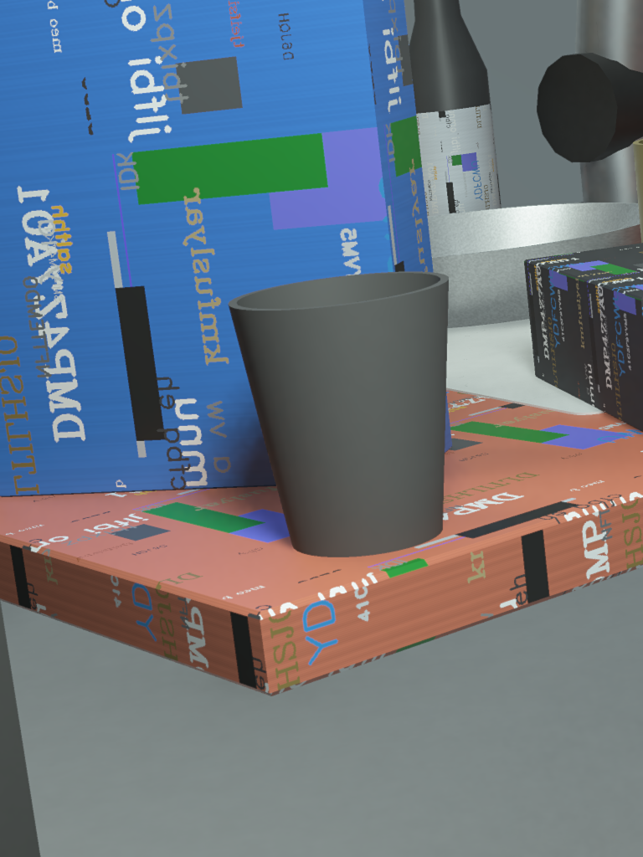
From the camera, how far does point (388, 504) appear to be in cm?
69.5

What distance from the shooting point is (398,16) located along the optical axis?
0.81 metres

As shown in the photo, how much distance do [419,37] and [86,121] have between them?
0.60 m

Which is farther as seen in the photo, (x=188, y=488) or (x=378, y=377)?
(x=188, y=488)

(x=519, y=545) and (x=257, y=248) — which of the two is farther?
(x=257, y=248)

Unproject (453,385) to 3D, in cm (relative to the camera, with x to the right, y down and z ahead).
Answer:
(6.5, -2.1, 99.1)

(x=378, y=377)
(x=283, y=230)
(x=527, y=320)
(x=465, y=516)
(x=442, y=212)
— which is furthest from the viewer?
(x=442, y=212)

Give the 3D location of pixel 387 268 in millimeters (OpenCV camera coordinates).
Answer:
(26, -63, 786)

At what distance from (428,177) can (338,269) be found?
60.1cm

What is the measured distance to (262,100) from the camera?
0.79 metres

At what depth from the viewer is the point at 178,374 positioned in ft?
2.71

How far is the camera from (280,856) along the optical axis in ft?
8.54

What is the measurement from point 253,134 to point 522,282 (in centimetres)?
38.7

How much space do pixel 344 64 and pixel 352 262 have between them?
0.08 meters

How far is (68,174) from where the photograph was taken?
0.82 meters

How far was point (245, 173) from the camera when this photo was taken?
79.6cm

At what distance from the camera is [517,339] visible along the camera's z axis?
1102 millimetres

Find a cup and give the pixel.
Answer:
[352, 406]
